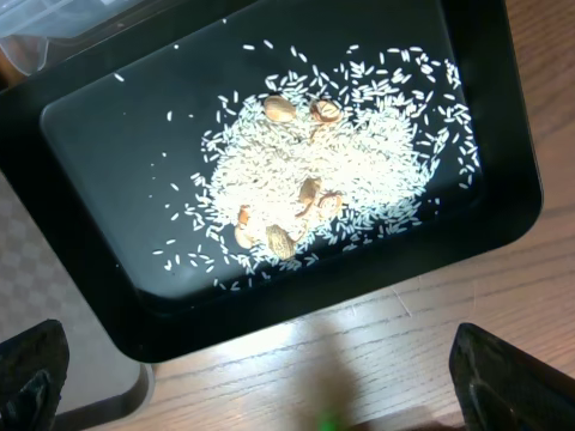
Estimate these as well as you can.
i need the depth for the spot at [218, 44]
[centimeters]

around 22.1 centimeters

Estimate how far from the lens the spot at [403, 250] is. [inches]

around 10.3 inches

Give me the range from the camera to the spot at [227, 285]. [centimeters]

around 27.6 centimeters

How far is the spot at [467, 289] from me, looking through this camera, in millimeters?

around 291 millimeters

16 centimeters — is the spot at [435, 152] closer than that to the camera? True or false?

false

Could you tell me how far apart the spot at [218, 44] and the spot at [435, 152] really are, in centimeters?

around 14.7 centimeters

